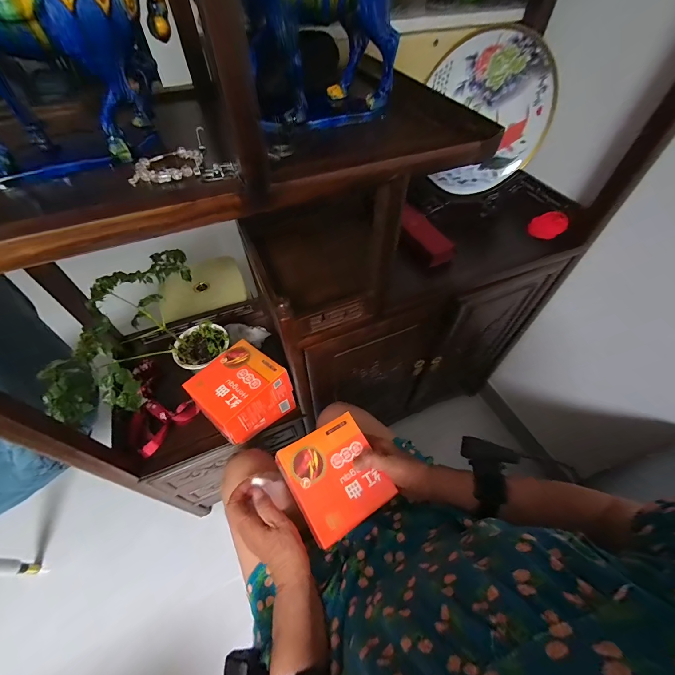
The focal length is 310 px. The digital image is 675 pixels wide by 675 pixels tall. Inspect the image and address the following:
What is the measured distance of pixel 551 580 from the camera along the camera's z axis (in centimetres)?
21.4

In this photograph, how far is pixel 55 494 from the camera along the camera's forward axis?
3.040ft

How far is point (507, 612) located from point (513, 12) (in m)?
0.878

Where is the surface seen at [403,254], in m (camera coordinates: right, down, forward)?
(0.129, -0.162, 0.608)

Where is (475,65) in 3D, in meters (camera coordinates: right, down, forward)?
(0.227, -0.447, 0.513)

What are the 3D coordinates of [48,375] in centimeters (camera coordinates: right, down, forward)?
(-45.3, 5.9, 48.9)

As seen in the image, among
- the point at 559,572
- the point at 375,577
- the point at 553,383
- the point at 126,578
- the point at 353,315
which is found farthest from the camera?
the point at 126,578

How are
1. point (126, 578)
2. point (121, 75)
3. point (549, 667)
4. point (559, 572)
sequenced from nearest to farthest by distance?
point (549, 667) < point (559, 572) < point (121, 75) < point (126, 578)

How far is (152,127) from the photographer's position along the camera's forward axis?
0.370 m

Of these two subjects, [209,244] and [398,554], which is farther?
[209,244]

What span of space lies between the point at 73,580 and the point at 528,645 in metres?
1.600

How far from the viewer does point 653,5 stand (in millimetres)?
475

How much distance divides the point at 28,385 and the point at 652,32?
1.149m

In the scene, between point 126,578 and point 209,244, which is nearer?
point 209,244

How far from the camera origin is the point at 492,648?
20.1cm

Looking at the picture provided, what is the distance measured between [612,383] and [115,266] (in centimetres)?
125.2

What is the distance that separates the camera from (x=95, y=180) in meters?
0.338

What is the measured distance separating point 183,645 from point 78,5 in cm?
175.4

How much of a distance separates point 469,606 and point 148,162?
49.7cm

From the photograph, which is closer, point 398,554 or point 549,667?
point 549,667

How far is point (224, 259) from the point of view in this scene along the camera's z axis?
2.951 feet

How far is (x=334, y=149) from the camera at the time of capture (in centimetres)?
41.2

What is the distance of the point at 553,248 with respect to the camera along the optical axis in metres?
0.660
